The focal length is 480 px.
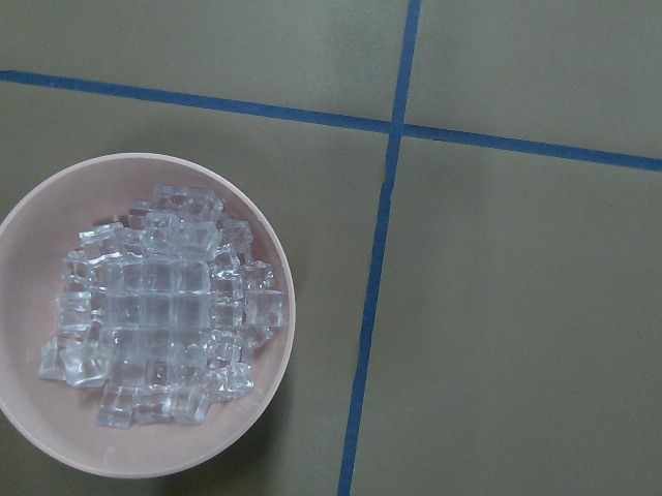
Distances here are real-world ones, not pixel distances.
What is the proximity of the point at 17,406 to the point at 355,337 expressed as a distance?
23.7cm

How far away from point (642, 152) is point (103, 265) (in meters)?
0.432

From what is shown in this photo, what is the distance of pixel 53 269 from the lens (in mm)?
346

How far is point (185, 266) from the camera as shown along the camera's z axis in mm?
336

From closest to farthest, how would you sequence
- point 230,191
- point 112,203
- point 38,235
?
point 230,191 → point 38,235 → point 112,203

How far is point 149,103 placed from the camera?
0.400 m

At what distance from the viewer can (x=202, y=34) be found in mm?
402

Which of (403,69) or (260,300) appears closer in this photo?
(260,300)

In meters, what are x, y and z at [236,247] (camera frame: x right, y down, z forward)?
(-0.070, 0.001, 0.349)

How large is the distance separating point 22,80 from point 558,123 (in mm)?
450

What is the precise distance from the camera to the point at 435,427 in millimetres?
387

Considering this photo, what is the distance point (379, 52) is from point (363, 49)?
1.3 cm

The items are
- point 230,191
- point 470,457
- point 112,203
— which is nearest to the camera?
point 230,191

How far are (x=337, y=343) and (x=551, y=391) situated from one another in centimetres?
17.8

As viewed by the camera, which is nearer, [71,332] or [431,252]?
[71,332]

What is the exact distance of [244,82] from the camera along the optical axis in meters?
0.400

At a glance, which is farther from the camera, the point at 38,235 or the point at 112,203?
the point at 112,203

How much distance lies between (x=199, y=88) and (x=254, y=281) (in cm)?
17.5

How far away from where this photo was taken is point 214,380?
0.342 m

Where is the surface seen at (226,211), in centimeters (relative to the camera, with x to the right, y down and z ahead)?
(-7.7, -2.5, 34.6)

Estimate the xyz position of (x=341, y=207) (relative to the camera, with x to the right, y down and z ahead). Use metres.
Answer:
(0.008, -0.033, 0.395)

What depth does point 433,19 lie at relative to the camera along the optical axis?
40.0 centimetres

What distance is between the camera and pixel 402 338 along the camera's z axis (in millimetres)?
390
